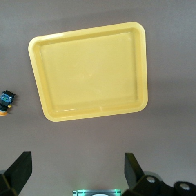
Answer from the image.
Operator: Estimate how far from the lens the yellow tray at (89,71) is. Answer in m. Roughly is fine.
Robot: Looks like 0.49 metres.
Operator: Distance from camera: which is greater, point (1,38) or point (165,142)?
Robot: It would be point (165,142).
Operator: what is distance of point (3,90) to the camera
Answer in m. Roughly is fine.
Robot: I'd estimate 0.50 metres.
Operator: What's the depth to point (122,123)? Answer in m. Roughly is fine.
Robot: Maybe 0.55 metres.
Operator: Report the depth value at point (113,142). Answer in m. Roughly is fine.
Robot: Around 0.57 metres.
